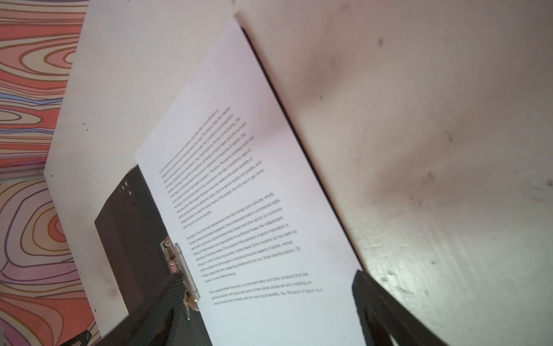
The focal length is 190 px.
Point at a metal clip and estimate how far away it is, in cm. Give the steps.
Pixel: (171, 249)
Endpoints: (167, 236), (194, 310)
Size in the image = sqrt((194 - 167)^2 + (310 - 236)^2) = 79 px
Physical size ≈ 10.0 cm
Distance = focal length * physical size / size in the image = 190 * 10.0 / 79 = 24.1 cm
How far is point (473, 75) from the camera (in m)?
0.09
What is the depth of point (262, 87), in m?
0.15
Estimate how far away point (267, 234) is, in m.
0.17
